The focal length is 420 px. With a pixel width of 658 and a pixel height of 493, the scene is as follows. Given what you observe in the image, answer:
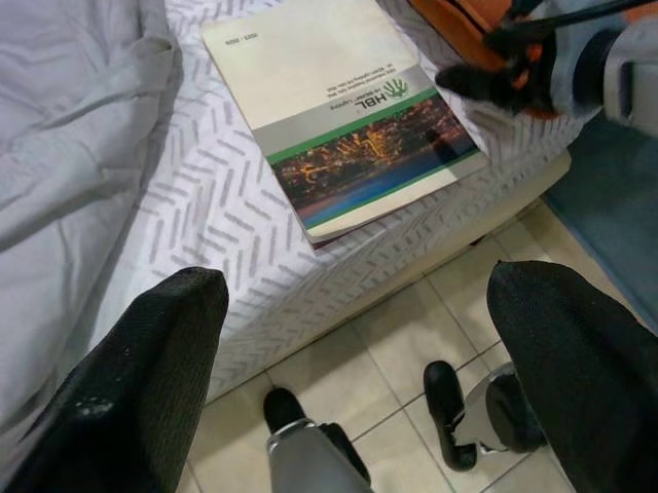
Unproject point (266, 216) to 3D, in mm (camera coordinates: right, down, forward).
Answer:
(-58, -28, 374)

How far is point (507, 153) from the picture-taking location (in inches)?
16.43

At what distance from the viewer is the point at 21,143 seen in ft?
1.025

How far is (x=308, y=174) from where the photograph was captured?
38.6cm

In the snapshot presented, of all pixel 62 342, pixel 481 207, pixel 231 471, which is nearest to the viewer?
pixel 62 342

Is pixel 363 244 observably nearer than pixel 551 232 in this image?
Yes

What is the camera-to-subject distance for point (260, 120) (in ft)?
1.313

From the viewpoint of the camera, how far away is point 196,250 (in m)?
0.360

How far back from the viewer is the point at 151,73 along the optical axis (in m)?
0.360

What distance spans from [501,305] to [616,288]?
2.902 ft

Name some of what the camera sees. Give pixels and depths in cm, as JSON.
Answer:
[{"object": "tiled floor", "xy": [371, 349], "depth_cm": 77.8}]

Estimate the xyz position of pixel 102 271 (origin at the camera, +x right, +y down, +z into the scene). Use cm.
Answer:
(-18.7, 2.0, 33.8)

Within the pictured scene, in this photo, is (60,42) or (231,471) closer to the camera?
(60,42)

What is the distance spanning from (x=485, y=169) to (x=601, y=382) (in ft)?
1.242

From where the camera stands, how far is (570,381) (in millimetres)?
71

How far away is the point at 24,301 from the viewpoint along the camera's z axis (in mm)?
288

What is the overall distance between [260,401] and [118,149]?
537 millimetres

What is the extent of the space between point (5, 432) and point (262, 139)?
0.295m
